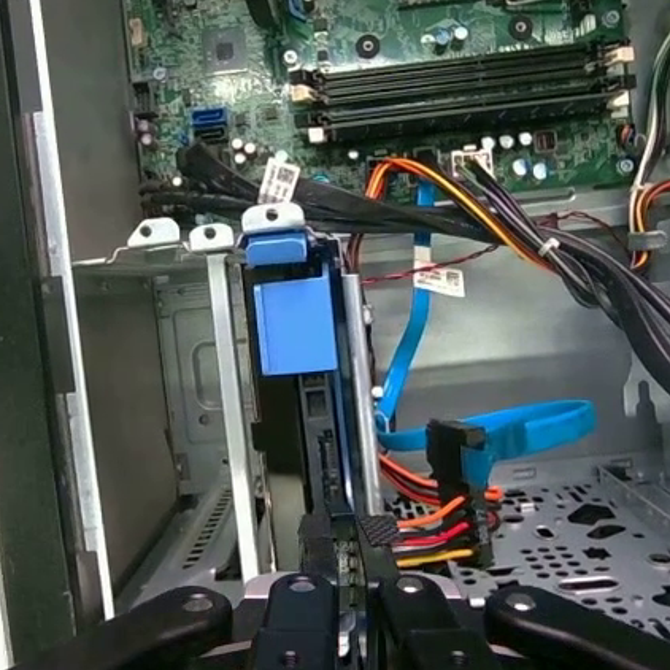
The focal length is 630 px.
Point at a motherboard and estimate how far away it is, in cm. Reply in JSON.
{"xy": [327, 42], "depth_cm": 31.3}
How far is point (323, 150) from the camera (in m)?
0.313
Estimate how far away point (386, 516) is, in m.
0.157
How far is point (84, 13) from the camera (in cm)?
25.4
